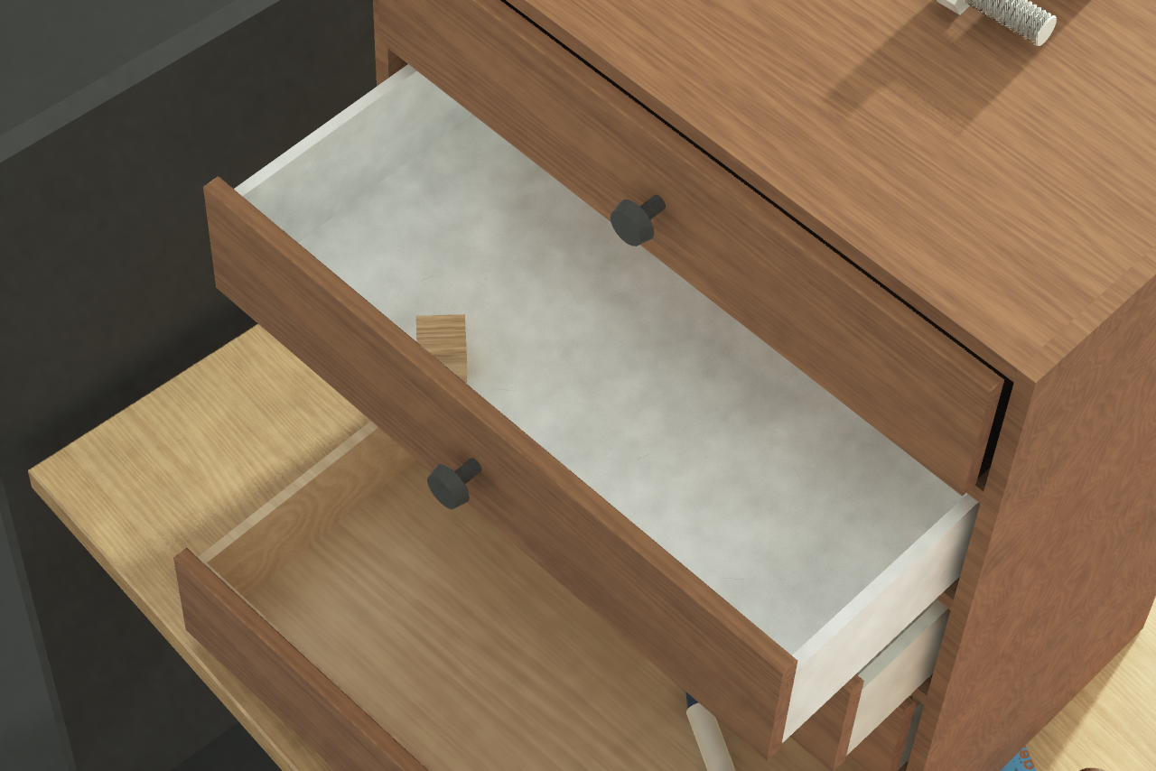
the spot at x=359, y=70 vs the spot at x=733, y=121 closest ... spot at x=733, y=121
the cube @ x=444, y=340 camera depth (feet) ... 5.5
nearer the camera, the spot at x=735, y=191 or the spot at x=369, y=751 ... spot at x=735, y=191
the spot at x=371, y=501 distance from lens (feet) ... 6.7
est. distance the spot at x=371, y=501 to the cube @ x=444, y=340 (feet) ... 1.3
